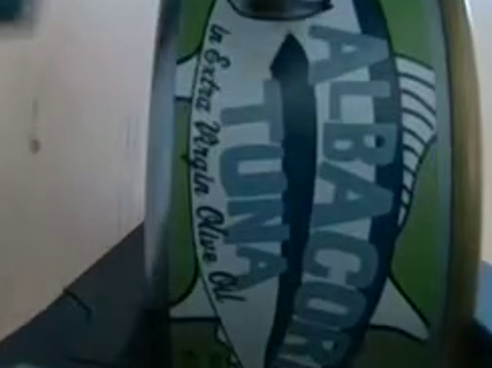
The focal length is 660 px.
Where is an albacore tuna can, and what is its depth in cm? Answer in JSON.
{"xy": [314, 215], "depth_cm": 6.9}
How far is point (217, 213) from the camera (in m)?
0.070
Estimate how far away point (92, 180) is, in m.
0.162
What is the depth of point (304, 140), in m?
0.069
